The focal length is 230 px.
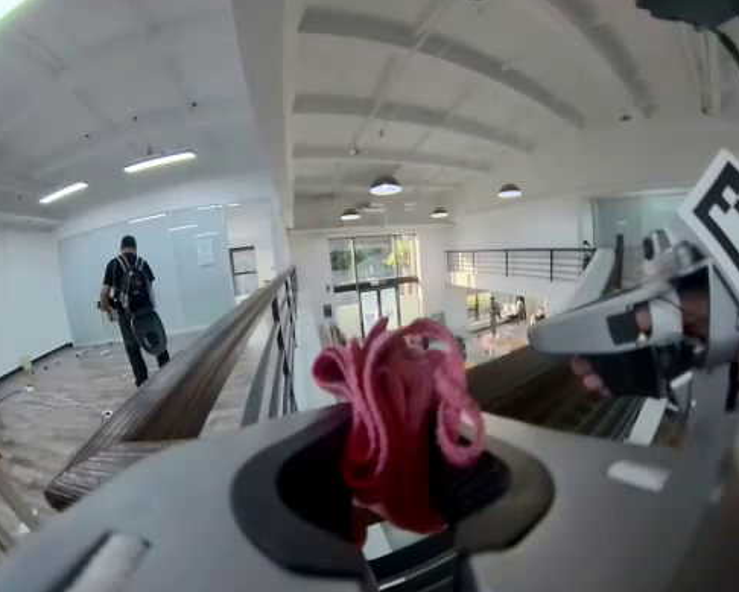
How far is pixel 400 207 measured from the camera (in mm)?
6532

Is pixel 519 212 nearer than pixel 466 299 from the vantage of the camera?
Yes

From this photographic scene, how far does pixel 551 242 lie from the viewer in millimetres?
4690

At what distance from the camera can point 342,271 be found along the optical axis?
7816 millimetres

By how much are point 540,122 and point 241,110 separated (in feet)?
18.483

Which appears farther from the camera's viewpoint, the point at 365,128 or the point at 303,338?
the point at 365,128

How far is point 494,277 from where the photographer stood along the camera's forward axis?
652.2 centimetres

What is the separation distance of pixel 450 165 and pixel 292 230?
4856 mm

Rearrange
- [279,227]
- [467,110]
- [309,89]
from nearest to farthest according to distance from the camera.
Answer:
[309,89] → [467,110] → [279,227]

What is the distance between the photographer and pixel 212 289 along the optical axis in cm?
381.6

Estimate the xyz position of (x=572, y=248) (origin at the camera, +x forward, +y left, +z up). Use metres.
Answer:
(4.177, -4.761, 1.093)

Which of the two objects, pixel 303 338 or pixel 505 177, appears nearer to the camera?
pixel 303 338

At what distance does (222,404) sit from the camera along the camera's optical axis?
171.7 centimetres

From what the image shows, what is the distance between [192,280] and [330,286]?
4.425m

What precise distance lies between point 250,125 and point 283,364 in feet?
13.128

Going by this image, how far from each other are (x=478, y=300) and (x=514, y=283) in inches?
124.78

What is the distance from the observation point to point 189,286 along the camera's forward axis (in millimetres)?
3646

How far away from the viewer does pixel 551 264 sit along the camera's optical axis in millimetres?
4717

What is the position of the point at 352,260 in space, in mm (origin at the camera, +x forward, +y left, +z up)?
(7869, 613, 1222)

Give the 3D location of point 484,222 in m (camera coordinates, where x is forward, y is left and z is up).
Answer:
(6.663, -3.700, 2.366)

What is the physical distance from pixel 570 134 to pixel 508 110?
6.096 feet

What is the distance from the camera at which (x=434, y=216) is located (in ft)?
22.263

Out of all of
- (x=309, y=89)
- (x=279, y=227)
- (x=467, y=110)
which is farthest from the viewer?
(x=279, y=227)
